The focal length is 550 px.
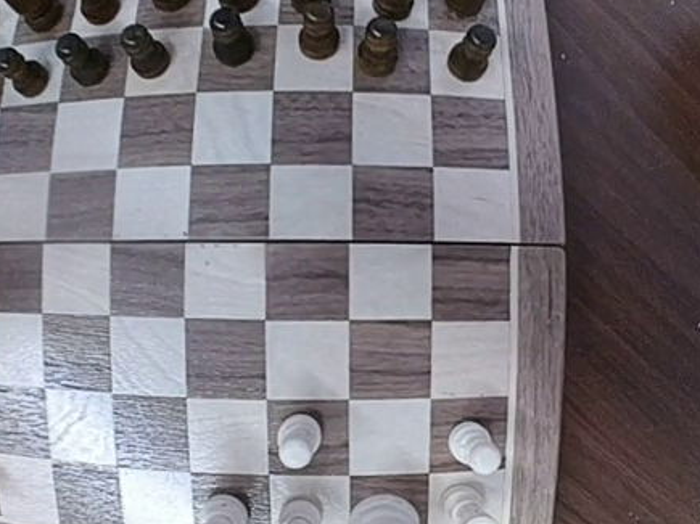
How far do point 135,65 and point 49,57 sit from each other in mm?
48

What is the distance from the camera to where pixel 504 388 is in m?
0.20

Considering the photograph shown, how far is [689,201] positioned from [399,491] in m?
0.20

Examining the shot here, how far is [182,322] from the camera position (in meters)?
0.20

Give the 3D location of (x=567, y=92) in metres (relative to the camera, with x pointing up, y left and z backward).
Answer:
(0.081, -0.102, -0.236)

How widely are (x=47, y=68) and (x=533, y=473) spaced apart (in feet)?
0.86

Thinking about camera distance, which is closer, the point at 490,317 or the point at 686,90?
the point at 490,317

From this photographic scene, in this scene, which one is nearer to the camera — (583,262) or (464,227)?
(464,227)

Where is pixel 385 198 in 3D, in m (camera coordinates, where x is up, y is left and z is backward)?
(0.024, -0.013, -0.203)

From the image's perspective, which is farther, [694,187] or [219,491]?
[694,187]

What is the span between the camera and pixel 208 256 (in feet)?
0.65

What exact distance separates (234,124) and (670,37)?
0.23m

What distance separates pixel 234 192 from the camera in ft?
0.66

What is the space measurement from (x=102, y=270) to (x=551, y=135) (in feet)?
0.61

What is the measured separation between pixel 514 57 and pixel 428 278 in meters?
0.10

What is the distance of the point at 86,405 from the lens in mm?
193

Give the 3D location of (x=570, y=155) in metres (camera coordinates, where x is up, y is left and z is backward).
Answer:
(0.050, -0.101, -0.234)

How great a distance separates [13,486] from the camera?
0.19m

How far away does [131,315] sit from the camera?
0.20m

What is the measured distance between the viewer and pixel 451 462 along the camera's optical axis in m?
0.20

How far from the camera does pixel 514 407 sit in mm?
200
